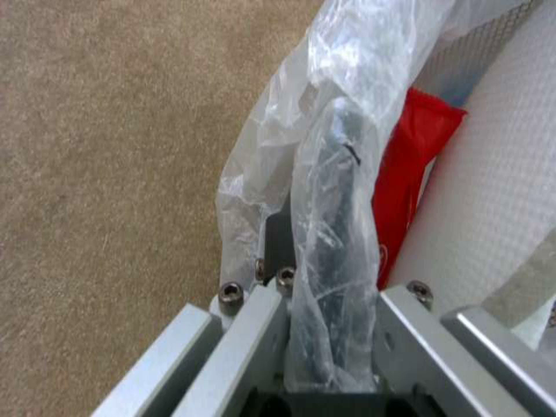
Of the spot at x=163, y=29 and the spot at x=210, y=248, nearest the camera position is the spot at x=210, y=248.
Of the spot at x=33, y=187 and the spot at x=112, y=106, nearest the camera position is the spot at x=33, y=187.
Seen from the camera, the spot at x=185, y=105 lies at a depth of 368 millimeters.
